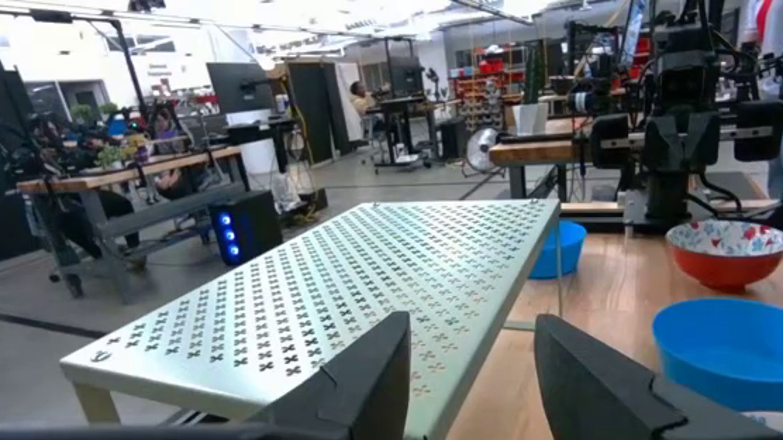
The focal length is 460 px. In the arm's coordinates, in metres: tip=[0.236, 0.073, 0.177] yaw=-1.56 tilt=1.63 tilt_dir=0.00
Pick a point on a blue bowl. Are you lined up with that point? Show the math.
Blue bowl: at (748, 353)
Spot straight below the gripper: below the picture
Error right in the picture ≈ 0.240 m
Error up in the picture ≈ 0.252 m
Picture right, in the arm's axes = (cos(yaw), sin(yaw)) = (cos(-1.56), sin(-1.56)) = (0.011, -1.000)
Picture up, in the arm's axes = (-sin(yaw), cos(yaw)) = (1.000, 0.011)
Move = error right × picture right + error up × picture up = 0.240 × (0.011, -1.000) + 0.252 × (1.000, 0.011) = (0.255, -0.237) m
Goal = tip + move = (0.236, 0.073) + (0.255, -0.237) = (0.491, -0.164) m
Distance to move = √(0.255² + (-0.237)²) = 0.348 m
Lined up (within 0.02 m)? 0.348 ≥ 0.02, so no
